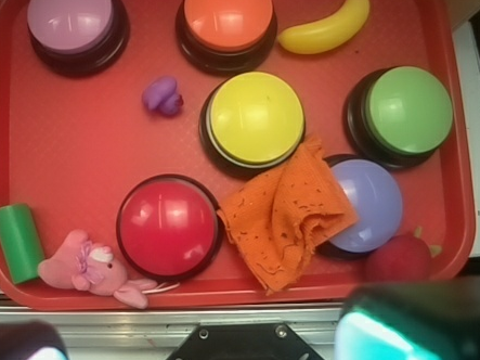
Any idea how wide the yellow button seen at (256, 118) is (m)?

Probably around 0.075 metres.

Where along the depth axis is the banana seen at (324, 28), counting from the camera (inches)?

Somewhere near 11.4 inches.

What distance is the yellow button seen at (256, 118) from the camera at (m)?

It's roughly 0.270 metres from the lens.

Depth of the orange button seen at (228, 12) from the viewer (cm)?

About 27.7 centimetres.

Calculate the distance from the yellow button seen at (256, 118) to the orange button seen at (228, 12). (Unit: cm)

About 9.0 centimetres apart.

